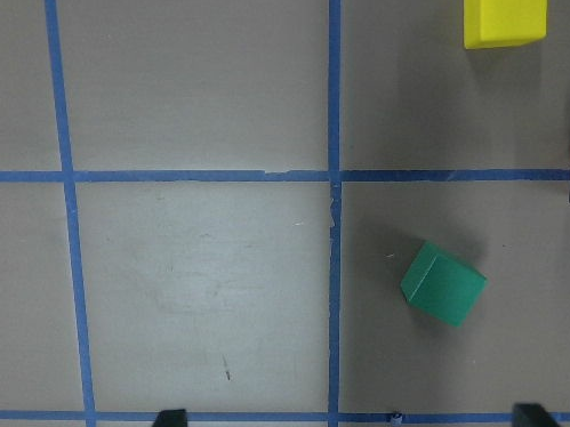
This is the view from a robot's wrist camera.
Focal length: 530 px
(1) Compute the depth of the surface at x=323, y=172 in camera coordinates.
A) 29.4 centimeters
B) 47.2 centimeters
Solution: B
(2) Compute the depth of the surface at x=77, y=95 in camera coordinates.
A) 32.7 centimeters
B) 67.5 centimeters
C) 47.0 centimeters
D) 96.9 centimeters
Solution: C
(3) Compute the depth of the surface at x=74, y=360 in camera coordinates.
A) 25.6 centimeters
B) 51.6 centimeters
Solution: B
